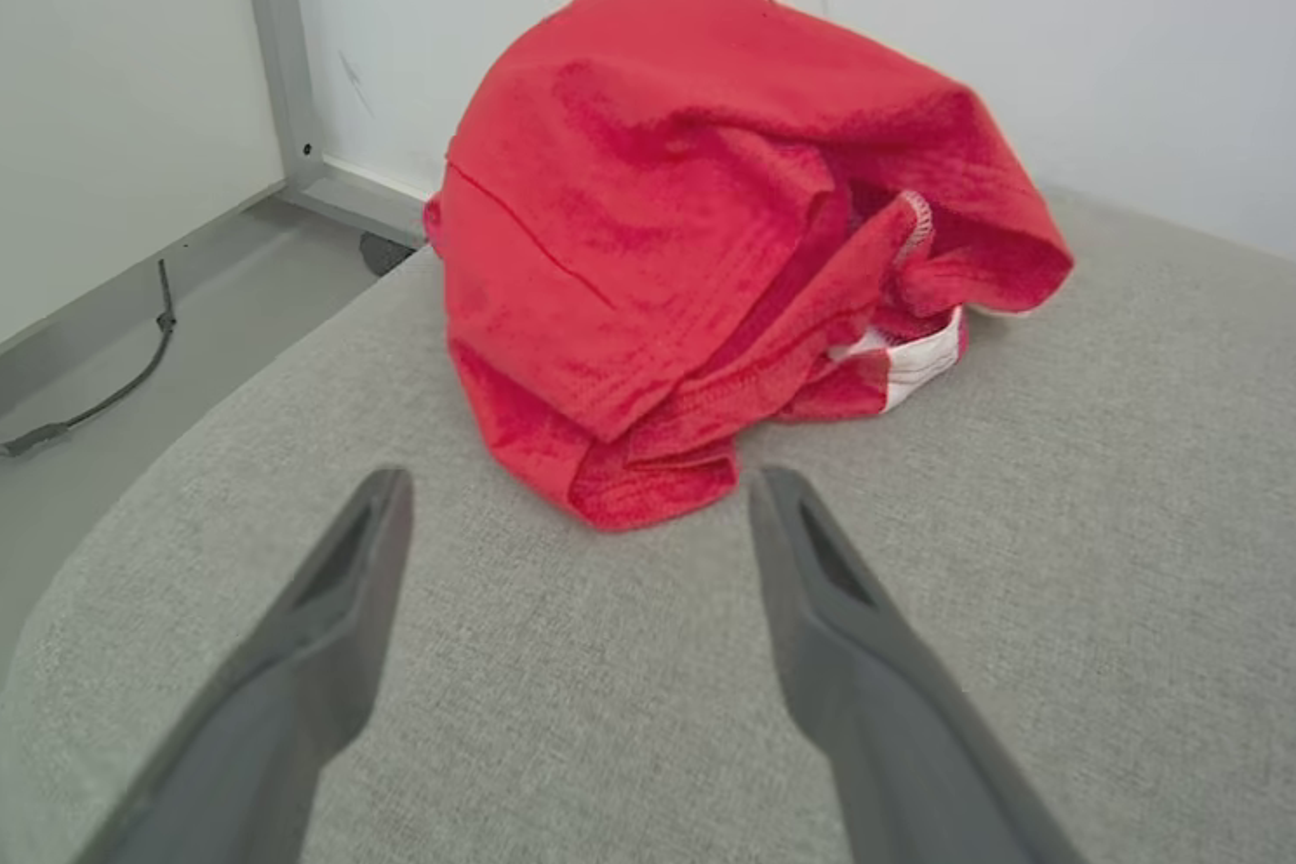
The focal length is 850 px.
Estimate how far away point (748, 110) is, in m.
0.266
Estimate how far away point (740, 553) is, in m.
0.247
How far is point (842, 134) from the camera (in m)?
0.272
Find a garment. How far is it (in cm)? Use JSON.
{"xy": [731, 212], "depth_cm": 27.0}
